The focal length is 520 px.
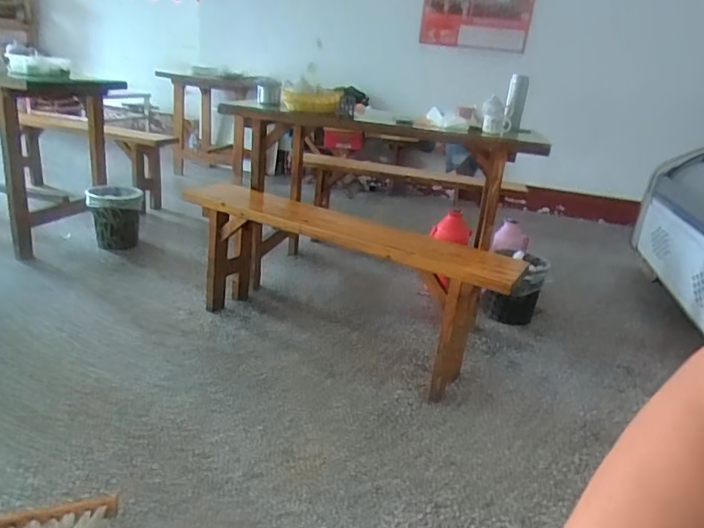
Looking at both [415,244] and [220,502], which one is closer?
[220,502]

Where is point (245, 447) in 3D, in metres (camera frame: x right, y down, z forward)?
(-0.269, 0.463, 1.317)

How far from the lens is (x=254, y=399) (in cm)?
150.0

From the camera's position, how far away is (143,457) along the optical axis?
1.248m

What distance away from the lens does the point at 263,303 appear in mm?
2083

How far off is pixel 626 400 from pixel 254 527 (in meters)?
1.239

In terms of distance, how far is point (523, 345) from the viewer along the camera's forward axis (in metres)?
1.990

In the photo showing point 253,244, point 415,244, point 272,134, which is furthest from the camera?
point 272,134

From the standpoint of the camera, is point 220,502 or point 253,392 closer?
point 220,502

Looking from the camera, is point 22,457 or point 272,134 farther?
point 272,134

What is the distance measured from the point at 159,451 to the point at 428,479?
661 mm

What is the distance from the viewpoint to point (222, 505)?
1145 millimetres

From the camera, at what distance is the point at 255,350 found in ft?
5.668

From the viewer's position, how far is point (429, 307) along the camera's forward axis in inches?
85.58

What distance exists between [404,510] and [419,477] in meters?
0.117

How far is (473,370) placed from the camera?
5.804 feet

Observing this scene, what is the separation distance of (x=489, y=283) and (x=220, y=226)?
0.979 metres

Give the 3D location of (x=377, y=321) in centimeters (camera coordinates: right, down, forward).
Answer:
(9.9, 22.6, 206.8)

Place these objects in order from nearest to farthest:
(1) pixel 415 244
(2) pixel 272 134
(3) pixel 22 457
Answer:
(3) pixel 22 457, (1) pixel 415 244, (2) pixel 272 134

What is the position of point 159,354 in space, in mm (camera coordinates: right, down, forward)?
(-618, 289, 1678)

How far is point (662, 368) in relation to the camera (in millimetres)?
1953

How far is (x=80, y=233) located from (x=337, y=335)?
1.513 m

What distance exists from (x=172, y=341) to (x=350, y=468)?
78.0cm
